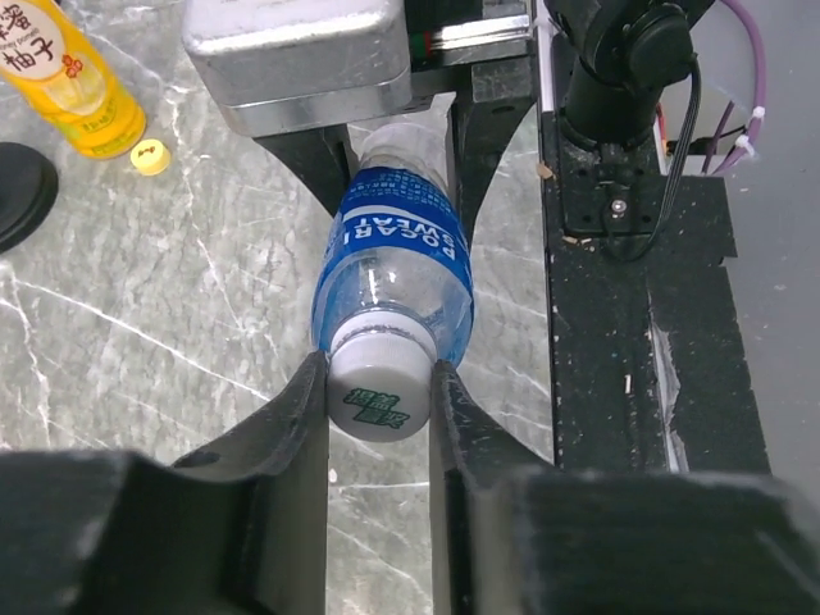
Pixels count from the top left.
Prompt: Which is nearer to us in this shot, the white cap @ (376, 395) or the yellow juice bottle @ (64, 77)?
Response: The closer one is the white cap.

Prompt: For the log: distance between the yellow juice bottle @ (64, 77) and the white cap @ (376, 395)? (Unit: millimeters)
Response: About 395 mm, straight-line.

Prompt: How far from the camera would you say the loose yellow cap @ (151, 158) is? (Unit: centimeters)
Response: Approximately 42.0 cm.

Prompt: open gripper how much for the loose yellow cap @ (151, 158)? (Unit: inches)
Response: The loose yellow cap @ (151, 158): about 1.2 in.

